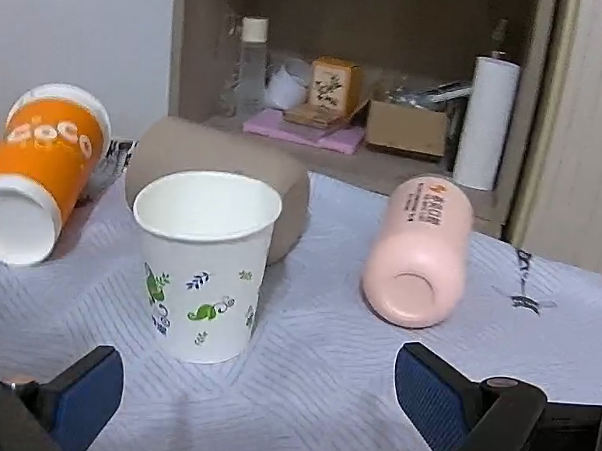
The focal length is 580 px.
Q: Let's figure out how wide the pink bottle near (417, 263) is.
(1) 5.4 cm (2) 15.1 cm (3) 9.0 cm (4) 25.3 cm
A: (1)
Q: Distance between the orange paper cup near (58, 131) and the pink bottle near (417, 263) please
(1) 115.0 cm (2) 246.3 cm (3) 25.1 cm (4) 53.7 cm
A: (3)
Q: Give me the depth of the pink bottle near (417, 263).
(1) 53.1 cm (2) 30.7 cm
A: (2)
